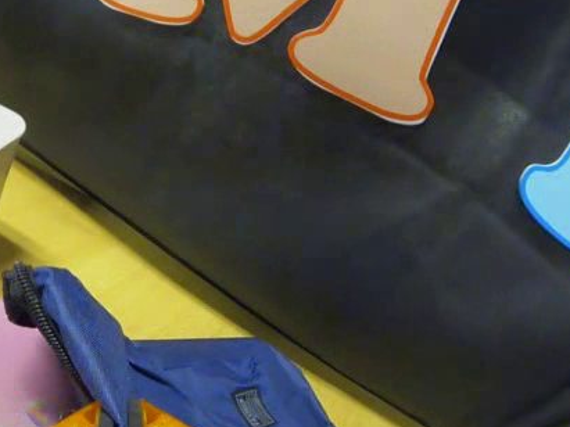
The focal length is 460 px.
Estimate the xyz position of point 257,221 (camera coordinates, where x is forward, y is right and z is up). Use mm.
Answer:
(524, -32, -10)

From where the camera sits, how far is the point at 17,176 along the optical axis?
1.893 feet

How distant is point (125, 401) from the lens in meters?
0.131

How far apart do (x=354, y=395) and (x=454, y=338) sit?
0.173 m

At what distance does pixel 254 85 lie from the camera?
44.1 cm

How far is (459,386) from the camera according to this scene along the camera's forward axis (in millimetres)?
538

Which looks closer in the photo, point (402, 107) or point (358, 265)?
point (402, 107)

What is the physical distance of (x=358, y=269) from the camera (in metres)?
0.511

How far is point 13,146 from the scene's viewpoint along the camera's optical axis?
0.357 m

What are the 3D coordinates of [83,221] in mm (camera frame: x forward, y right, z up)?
(589, -288, -13)

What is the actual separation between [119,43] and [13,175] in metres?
0.308

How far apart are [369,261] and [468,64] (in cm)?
26.2

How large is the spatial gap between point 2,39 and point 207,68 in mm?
322

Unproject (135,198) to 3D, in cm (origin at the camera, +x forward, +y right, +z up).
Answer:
(56.4, -19.8, 2.2)

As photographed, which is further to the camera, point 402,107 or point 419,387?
point 419,387

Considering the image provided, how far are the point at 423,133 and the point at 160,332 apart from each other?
0.389 metres

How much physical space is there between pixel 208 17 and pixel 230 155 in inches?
6.88

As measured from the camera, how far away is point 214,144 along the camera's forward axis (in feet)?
1.610

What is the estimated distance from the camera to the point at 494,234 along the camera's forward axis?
1.458 feet

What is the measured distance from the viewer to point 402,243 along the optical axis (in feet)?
1.574
